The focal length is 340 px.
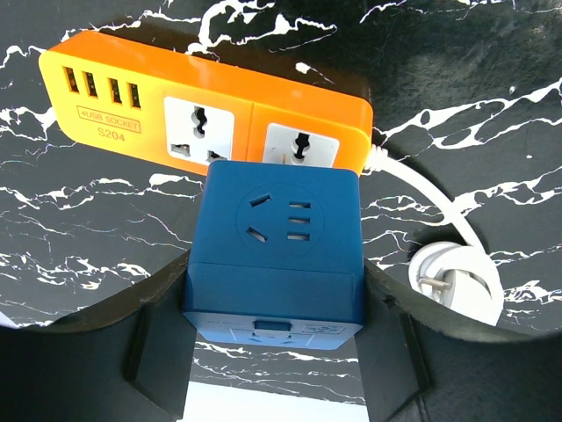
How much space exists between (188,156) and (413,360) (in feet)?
0.467

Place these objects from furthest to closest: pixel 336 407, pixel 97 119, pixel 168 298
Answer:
pixel 336 407, pixel 97 119, pixel 168 298

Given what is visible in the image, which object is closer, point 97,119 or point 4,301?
point 97,119

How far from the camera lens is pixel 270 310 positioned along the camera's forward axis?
10.6cm

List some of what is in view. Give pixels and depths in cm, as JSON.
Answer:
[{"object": "cube", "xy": [277, 247], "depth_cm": 11.5}, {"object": "orange power strip", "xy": [203, 106], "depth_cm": 15.5}]

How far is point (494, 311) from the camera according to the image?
0.216 metres

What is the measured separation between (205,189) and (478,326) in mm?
94

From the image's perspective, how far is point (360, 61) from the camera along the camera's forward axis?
158 millimetres

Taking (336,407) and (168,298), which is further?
(336,407)

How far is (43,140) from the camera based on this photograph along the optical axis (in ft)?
0.754

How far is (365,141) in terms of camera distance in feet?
0.499

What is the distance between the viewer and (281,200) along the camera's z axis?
4.84 inches

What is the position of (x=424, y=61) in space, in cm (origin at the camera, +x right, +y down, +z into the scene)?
(6.4, -6.9, 15.3)

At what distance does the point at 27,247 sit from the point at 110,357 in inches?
13.46

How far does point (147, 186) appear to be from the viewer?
0.240 meters

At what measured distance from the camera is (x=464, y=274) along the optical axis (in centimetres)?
20.7

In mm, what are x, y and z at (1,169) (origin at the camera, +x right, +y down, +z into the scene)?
(-215, -34, 258)

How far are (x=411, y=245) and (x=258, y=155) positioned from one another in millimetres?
125
